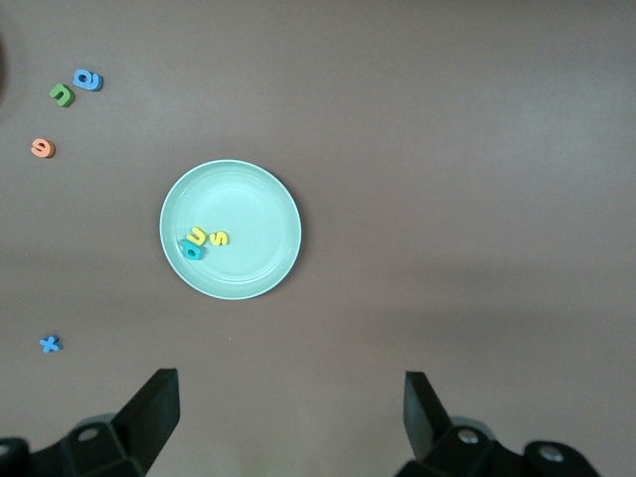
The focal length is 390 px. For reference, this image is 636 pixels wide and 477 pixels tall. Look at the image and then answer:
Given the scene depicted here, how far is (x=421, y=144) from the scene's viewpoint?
0.54 meters

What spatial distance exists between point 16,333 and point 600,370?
0.92 meters

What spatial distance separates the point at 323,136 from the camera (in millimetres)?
540

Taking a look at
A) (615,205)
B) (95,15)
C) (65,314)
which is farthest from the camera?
(65,314)

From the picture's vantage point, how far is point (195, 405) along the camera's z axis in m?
0.62

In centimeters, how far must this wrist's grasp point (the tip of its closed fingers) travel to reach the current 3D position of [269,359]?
46.0

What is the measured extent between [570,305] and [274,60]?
565 mm

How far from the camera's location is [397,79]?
525 mm

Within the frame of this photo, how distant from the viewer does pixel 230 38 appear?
517 millimetres

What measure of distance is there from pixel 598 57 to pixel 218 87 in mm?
521

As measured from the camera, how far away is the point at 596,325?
58.6 cm

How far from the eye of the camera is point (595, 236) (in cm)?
56.2

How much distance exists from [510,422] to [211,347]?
49.4cm

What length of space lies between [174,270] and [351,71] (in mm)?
385

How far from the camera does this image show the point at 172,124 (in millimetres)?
538

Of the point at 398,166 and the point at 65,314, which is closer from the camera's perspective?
the point at 398,166

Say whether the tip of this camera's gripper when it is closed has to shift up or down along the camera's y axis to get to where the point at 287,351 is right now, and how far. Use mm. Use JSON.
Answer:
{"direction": "down", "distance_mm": 113}

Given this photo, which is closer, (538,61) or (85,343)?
(538,61)

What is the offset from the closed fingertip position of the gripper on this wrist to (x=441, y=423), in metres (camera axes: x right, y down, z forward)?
(0.047, -0.005, -0.050)

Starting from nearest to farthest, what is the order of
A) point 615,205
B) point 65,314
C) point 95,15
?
point 95,15 → point 615,205 → point 65,314

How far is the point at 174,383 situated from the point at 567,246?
59.7 cm

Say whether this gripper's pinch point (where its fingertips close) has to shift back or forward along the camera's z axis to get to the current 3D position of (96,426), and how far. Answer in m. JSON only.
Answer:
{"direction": "back", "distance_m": 0.053}

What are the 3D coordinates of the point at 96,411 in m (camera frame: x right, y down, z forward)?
(-0.364, 0.280, 0.620)

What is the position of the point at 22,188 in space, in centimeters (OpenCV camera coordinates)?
(-43.5, -7.6, 55.5)

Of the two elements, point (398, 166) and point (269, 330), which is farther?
point (269, 330)

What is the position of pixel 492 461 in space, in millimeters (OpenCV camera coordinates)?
(44, 57, 98)

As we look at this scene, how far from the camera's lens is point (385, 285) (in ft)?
1.90
